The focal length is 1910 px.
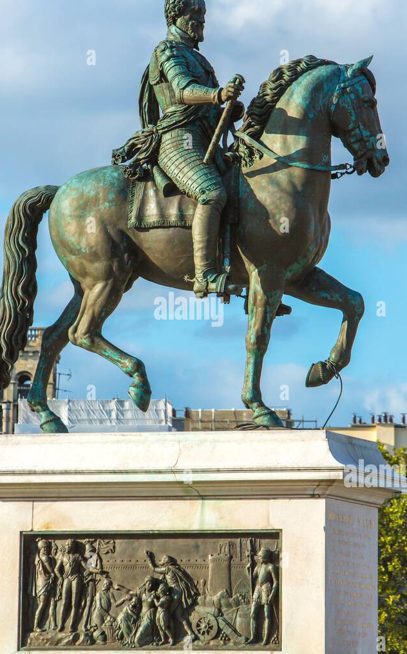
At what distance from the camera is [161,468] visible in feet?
54.6

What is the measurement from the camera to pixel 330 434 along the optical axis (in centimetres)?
1686

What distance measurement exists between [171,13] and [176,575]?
543cm

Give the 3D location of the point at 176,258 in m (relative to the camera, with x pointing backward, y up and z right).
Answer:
(-17.69, 0.63, -0.25)

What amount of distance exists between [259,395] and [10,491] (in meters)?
2.42

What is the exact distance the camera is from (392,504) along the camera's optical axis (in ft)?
161

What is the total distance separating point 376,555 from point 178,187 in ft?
12.8

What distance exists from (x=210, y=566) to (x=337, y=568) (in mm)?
1110

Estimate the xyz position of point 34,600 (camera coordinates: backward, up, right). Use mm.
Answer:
(-17020, -2439, -1510)

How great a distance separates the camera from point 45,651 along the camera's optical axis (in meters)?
16.8

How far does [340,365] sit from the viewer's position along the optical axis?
1796 centimetres

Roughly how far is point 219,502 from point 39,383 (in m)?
2.45

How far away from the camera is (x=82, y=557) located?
16.9 meters

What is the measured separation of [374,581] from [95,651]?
8.92ft

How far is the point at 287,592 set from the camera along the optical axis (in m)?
16.4

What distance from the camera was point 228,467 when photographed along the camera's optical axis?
16.5 meters

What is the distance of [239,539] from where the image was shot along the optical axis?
1662cm

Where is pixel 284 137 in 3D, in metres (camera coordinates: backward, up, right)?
(-17.46, 1.73, 0.74)
